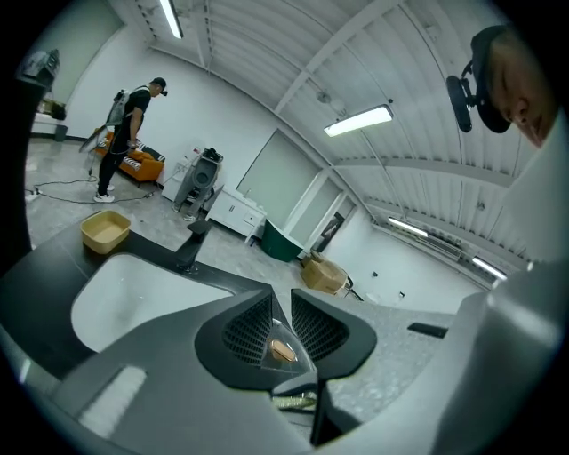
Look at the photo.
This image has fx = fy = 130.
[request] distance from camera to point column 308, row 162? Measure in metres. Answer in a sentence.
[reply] From the lens, point column 308, row 162 is about 3.34 metres away.
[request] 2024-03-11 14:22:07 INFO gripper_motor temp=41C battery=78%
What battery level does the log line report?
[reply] 78%
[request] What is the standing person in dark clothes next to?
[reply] An orange couch
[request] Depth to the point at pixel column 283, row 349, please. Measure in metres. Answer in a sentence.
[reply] Seen from the camera, the point at pixel column 283, row 349 lies at a depth of 0.27 metres.
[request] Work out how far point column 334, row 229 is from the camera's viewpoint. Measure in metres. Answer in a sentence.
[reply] Judging by eye, point column 334, row 229 is 4.51 metres from the camera.
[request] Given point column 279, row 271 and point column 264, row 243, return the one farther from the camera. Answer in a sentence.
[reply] Between point column 279, row 271 and point column 264, row 243, the more distant from the lens is point column 264, row 243.
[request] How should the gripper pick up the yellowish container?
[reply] Grip it gently by one side of its rim and keep it level.
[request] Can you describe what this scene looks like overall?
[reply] This is a fisheye view of a large room with white walls, a ribbed white ceiling and long strip lights. A dark gripper is in the foreground over a counter with a sink, and a person in dark clothes stands further back on the left. Another person wearing head-mounted gear is partly visible at the upper right.
